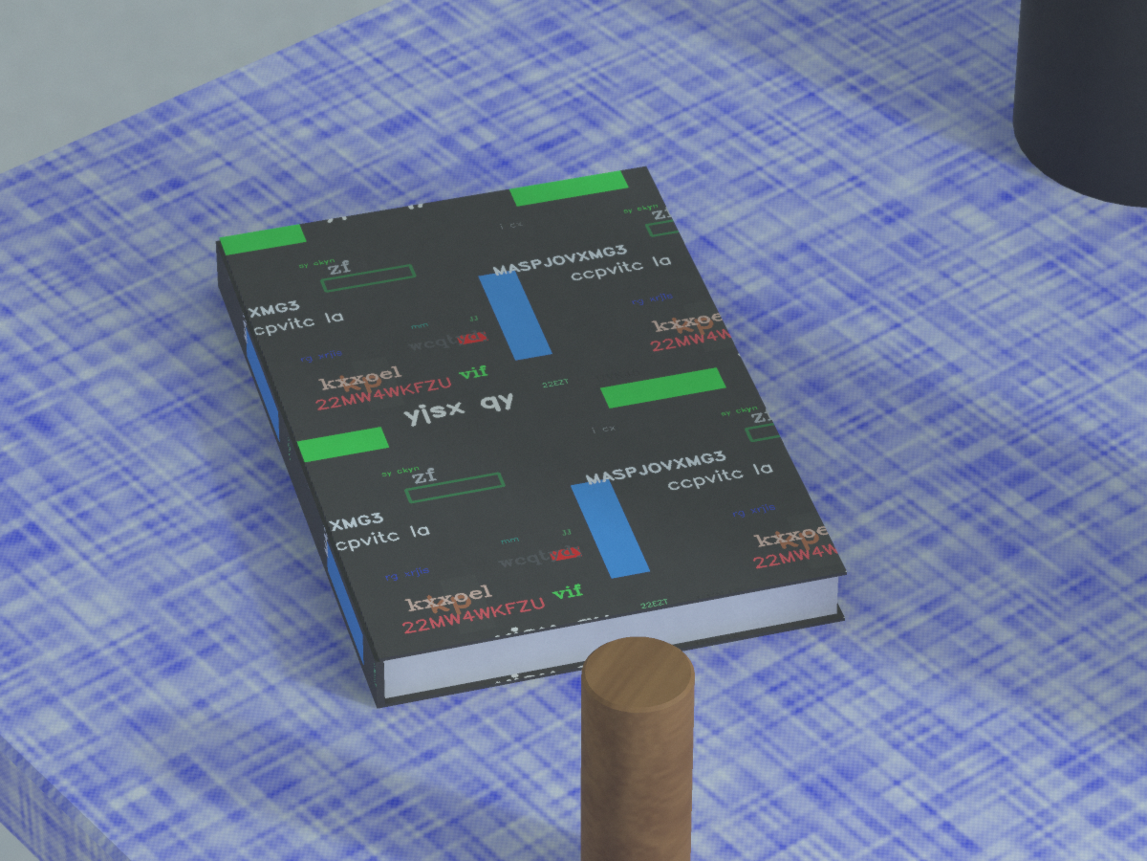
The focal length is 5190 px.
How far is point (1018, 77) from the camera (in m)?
1.418
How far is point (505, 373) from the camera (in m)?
1.323
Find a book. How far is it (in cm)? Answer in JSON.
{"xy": [522, 434], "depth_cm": 130.4}
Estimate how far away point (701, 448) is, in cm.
130.0
